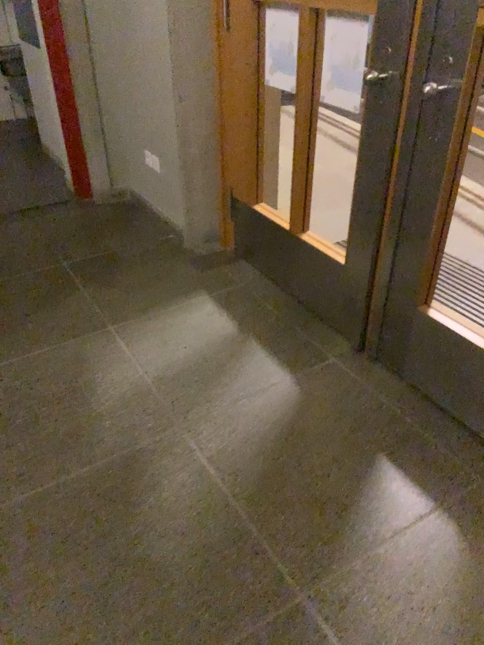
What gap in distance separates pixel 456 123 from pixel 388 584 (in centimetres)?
124

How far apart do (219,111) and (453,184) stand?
1.30 m

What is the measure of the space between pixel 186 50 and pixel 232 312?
120cm

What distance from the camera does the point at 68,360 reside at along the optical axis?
2146 millimetres

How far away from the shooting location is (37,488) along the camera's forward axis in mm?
1638

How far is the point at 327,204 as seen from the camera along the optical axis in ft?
11.7

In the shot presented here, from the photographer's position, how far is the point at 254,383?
2.03 meters

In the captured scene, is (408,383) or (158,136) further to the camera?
(158,136)

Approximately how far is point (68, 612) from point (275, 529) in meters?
0.57

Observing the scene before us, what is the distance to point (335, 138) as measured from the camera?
4.16m

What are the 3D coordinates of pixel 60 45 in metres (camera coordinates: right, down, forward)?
(-0.99, -1.48, 2.94)

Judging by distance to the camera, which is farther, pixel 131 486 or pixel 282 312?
pixel 282 312

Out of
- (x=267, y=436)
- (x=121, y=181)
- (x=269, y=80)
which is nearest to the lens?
(x=267, y=436)

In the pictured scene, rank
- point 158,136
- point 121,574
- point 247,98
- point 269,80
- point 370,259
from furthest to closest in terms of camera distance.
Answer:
point 158,136 > point 247,98 > point 269,80 > point 370,259 > point 121,574

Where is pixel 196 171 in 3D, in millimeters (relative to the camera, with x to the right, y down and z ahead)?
(-226, -737, 2752)

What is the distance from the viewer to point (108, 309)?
2445 millimetres

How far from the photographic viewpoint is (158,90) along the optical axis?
2645 millimetres

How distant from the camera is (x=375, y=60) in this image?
1.65 metres

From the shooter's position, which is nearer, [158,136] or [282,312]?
[282,312]

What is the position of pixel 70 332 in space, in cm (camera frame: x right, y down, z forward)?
(-73, 7, 231)

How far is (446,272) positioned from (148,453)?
119 cm

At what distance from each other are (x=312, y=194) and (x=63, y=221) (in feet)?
5.41

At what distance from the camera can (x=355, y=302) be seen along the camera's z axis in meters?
2.08
